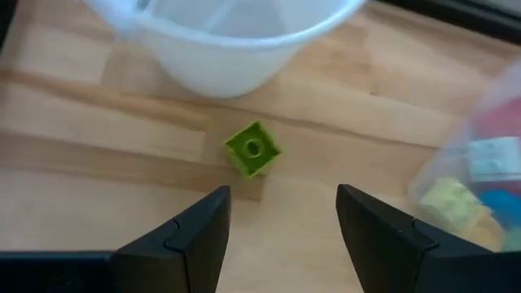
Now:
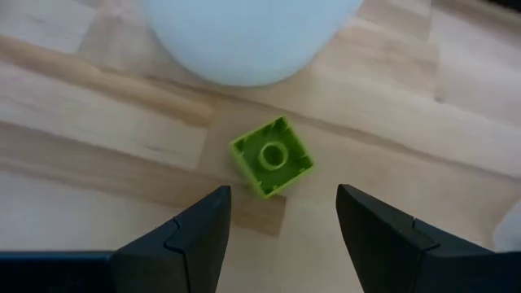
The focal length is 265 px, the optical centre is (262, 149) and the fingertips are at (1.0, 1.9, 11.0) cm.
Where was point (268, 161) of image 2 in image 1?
[250, 152]
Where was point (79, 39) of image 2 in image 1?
[100, 72]
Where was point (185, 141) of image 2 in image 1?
[189, 142]
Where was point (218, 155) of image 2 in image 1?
[214, 150]
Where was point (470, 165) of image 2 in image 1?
[396, 140]
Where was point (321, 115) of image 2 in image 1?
[284, 113]
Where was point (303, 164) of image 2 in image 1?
[274, 152]
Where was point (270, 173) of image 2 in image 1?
[252, 160]
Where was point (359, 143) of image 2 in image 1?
[314, 132]
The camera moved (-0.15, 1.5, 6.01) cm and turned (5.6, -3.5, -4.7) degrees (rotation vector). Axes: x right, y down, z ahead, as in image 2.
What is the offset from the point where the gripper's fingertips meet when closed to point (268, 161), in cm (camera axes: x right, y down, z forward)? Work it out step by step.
Same point in image 1: (250, 152)
Lens distortion: small
Corrected for the turn = (250, 152) rotated by (-5.6, 3.5, 4.7) degrees = (265, 178)
Shift in y = 178 − 161 = 17 px
Pixels from centre = 178 − 149 = 29 px
Depth = (focal length × move down − pixels from centre × move ahead) / shift = (265 × 1.5 − 29 × 6.01) / 17 = (397.5 − 174.29) / 17 = 223.21 / 17 = 13.1 cm
Right of the camera = (x − centre x) × depth / focal length = (268 − 262) × 13.1 / 265 = 0.3 cm
Down from the camera = (y − centre y) × depth / focal length = (161 − 149) × 13.1 / 265 = 0.6 cm
From the fingertips = (right, down, depth) − fingertips = (0.3, 0.6, 13.1) − (1.0, 1.9, 11.0) = (-0.7, -1.3, 2.1) cm
Would the fingertips close on that exact spot? no
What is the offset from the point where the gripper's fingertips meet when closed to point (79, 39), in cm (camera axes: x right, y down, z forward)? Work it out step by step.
Same point in image 1: (100, 72)
Lens distortion: small
Corrected for the turn = (100, 72) rotated by (-5.6, 3.5, 4.7) degrees = (130, 90)
Shift in x = 130 − 79 = 51 px
Pixels from centre = 130 − 262 = -132 px
Depth = (focal length × move right − pixels from centre × move ahead) / shift = (265 × (-0.15) − (-132) × 6.01) / 51 = (-39.75 − (-793.32)) / 51 = 753.57 / 51 = 14.8 cm
Right of the camera ≈ -10.4 cm
Down from the camera ≈ -6.2 cm
From the fingertips = (right, down, depth) − fingertips = (-10.4, -6.2, 14.8) − (1.0, 1.9, 11.0) = (-11.4, -8.1, 3.8) cm
Would the fingertips close on that exact spot? no
